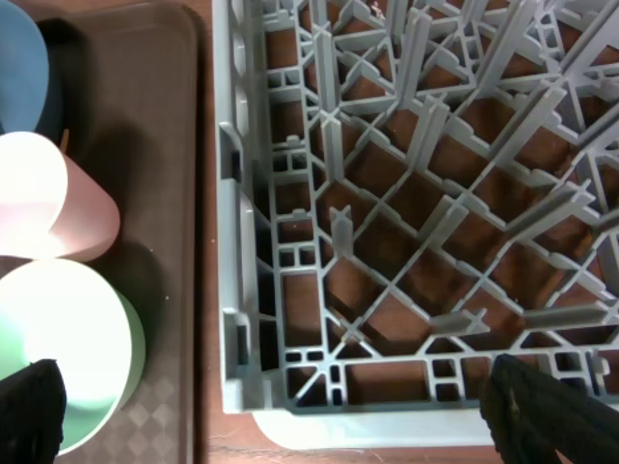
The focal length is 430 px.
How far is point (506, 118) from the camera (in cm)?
29.2
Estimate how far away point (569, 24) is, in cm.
29.3
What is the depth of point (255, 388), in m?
0.209
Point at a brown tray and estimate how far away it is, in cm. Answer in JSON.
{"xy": [121, 48], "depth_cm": 36.9}
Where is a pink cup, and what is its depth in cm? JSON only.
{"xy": [33, 210], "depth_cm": 28.8}
